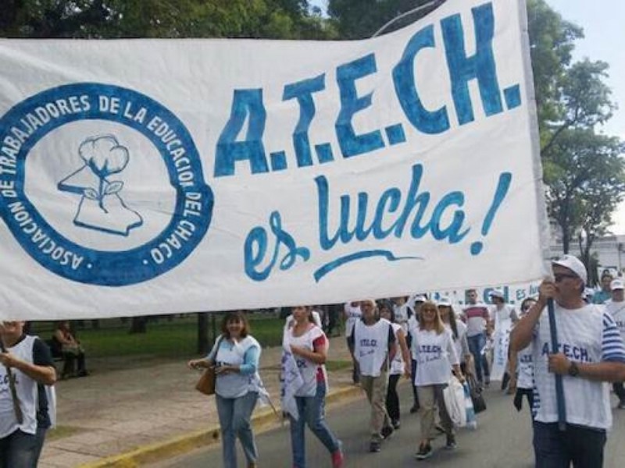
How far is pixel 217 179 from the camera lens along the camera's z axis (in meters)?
3.90

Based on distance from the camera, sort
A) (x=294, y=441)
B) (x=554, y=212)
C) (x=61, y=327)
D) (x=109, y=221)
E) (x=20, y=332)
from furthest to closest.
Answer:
(x=554, y=212) → (x=61, y=327) → (x=294, y=441) → (x=20, y=332) → (x=109, y=221)

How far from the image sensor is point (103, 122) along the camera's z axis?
12.4ft

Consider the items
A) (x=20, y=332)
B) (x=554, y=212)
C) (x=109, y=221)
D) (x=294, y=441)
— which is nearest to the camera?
(x=109, y=221)

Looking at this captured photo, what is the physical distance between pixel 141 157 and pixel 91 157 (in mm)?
216

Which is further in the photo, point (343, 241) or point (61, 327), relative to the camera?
point (61, 327)

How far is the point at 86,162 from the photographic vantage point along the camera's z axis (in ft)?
12.4

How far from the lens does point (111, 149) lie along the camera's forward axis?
12.4ft

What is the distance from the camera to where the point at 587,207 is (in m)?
57.5

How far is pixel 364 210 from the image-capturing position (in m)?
4.11

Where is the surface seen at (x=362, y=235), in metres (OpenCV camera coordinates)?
(0.24, 0.01, 4.09)

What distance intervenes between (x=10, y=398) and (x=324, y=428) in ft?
11.0

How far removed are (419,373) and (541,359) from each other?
14.6 feet

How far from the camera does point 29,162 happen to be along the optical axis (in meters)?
3.71

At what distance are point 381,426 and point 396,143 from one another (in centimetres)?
586

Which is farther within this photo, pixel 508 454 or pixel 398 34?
pixel 508 454

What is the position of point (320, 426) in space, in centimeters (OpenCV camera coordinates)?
(7, 172, 772)

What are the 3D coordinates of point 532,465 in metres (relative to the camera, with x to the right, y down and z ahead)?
(2.06, 2.17, 8.08)

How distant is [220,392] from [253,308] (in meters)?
3.52

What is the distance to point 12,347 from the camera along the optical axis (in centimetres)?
507

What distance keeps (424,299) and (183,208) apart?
24.0 feet

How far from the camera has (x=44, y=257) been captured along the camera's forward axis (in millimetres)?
3680
